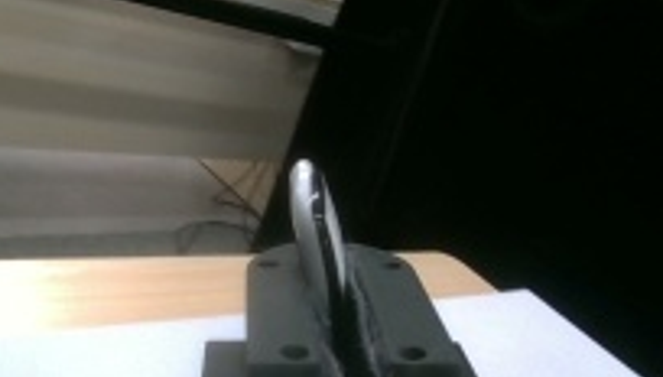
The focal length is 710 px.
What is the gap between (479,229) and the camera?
1527 mm

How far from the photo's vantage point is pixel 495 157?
151.0 centimetres

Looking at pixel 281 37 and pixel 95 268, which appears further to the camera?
pixel 281 37

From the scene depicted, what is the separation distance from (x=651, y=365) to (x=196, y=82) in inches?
44.14

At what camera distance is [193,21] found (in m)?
1.595

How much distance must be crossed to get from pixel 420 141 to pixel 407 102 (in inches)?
4.21

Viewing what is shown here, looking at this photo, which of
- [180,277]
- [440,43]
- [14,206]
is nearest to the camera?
[180,277]

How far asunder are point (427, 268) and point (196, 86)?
1.089m

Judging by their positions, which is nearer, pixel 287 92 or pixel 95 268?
pixel 95 268

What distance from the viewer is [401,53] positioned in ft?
4.968

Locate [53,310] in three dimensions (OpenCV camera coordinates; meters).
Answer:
(-0.177, 0.077, 0.429)

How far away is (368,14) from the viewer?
1438 millimetres

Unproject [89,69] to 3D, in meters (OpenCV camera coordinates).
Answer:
(-0.516, -0.252, 1.484)

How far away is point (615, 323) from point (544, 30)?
1.897ft

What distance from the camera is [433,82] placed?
156.4 centimetres

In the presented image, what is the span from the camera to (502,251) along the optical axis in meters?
1.490

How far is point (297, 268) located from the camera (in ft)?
0.344
